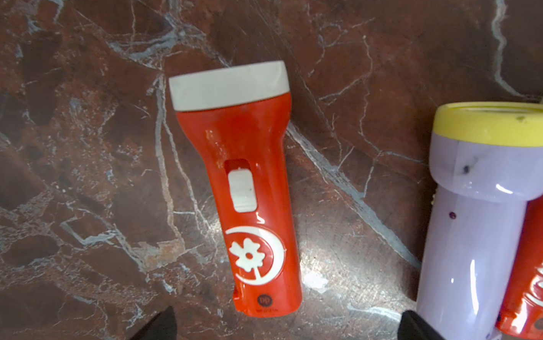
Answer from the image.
Q1. i need the depth for the surface at (305, 75)
Reply in plain English.
A1. Around 5.2 inches.

Q2. If I'm looking through this camera, how far away is the surface at (33, 205)? Reply in plain English.
A2. It's roughly 6.4 inches from the lens.

Q3. How far off is the surface at (33, 205) from the surface at (305, 75)? Reply in plain English.
A3. Close to 6.9 inches.

Q4. Could you figure out which of the surface at (222, 272) and the surface at (212, 14) is farther away? Reply in plain English.
A4. That's the surface at (222, 272).

Q5. distance camera the surface at (394, 52)
Reply in plain English.
A5. 4.9 inches from the camera.

Q6. which is deeper the surface at (162, 199) or the surface at (278, 236)
Reply in plain English.
A6. The surface at (162, 199), it's more distant.

Q7. How far does the surface at (394, 52) sit from the surface at (222, 272)? Reply in plain English.
A7. I'd say 6.0 inches.

Q8. How much distance lies between the surface at (162, 199) and the surface at (212, 14), point to point? Reply in plain English.
A8. I get 3.8 inches.

